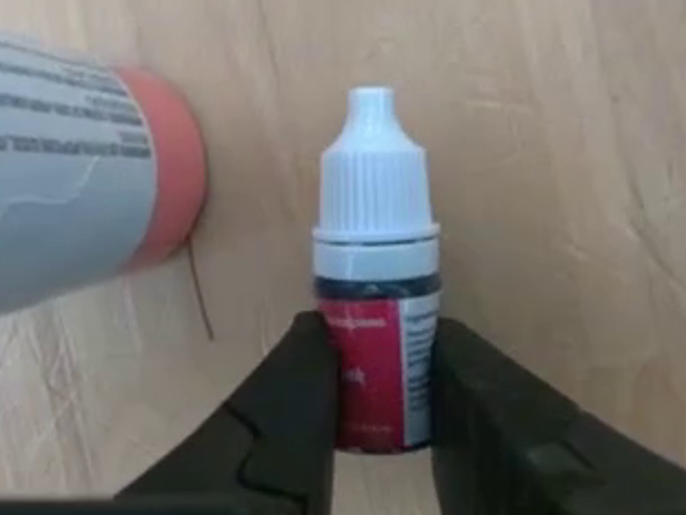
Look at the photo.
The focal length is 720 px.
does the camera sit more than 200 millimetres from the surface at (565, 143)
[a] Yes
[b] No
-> b
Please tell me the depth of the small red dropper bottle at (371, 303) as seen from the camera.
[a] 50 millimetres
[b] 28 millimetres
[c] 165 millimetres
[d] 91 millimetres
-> d
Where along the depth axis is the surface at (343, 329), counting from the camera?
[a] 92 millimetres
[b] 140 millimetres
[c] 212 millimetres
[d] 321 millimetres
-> a
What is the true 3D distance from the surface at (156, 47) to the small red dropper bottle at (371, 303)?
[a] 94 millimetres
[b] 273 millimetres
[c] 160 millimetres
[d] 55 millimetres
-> d
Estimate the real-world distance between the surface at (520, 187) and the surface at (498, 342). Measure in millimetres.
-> 23 millimetres
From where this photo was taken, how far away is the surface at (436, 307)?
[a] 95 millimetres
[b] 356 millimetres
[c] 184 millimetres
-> a
